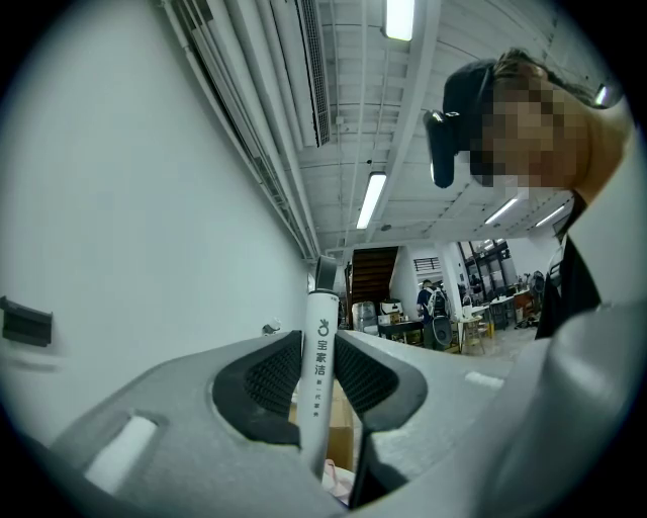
does the point at (x=206, y=266) sit further than 5 feet away from the lens

No.

Is the point at (x=221, y=282) or the point at (x=446, y=282) the nearer one?

The point at (x=221, y=282).

I'm wondering how far the point at (x=206, y=266) is from the point at (x=331, y=182). Round it.

6 feet.

